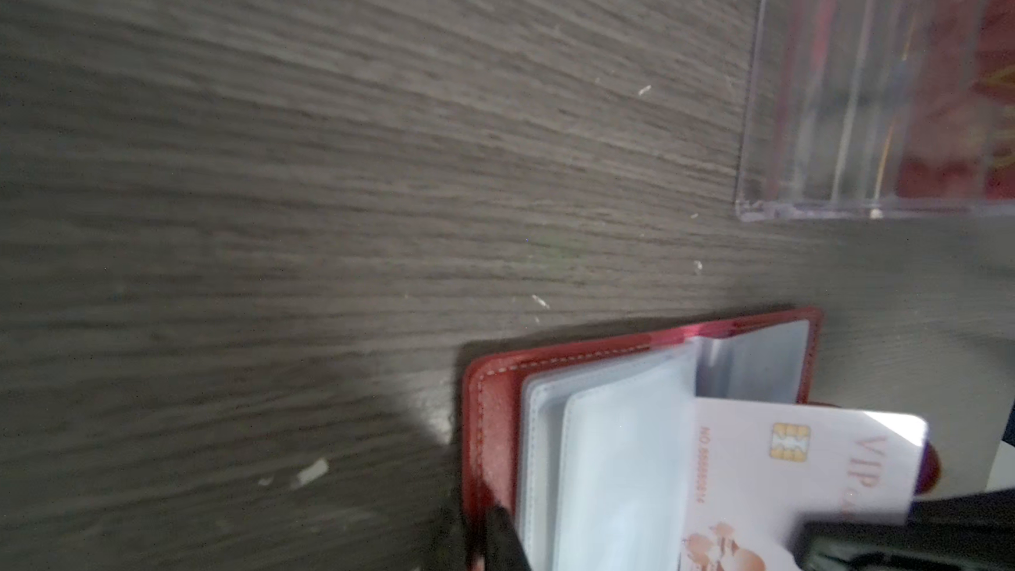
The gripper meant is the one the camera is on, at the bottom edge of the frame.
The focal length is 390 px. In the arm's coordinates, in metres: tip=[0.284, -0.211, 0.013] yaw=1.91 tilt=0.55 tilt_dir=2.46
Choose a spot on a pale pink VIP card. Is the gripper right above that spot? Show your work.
Pale pink VIP card: pixel (788, 463)
Where the gripper would land: (454, 525)
Error right in the image ≈ 0.095 m
Error up in the image ≈ 0.005 m
Image right, in the arm's axes = (cos(yaw), sin(yaw)) = (cos(1.91), sin(1.91)) = (-0.333, 0.943)
Image up, in the arm's axes = (-sin(yaw), cos(yaw)) = (-0.943, -0.333)
Move = error right * image right + error up * image up = 0.095 * (-0.333, 0.943) + 0.005 * (-0.943, -0.333) = (-0.036, 0.088) m
New position = tip + move = (0.284, -0.211) + (-0.036, 0.088) = (0.248, -0.123) m
Distance to move = sqrt((-0.036)^2 + 0.088^2) = 0.095 m
Lined up (within 0.02 m)? 0.095 >= 0.02, so no
